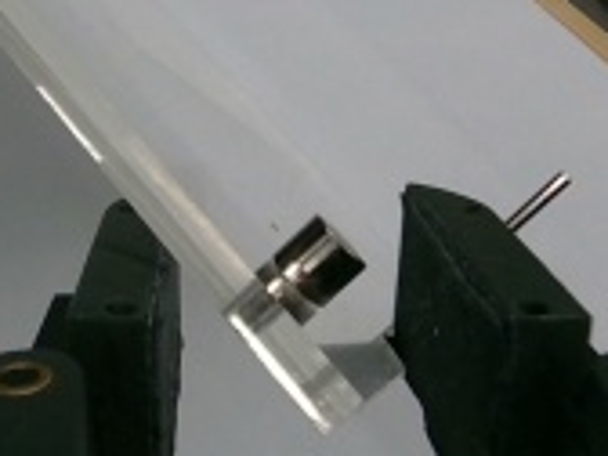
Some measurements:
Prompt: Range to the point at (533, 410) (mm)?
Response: 78

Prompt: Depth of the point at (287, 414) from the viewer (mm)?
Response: 257

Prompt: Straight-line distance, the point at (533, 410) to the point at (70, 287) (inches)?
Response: 7.8

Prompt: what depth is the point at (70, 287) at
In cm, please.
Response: 25.2

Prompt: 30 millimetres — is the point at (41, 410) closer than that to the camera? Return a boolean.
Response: false

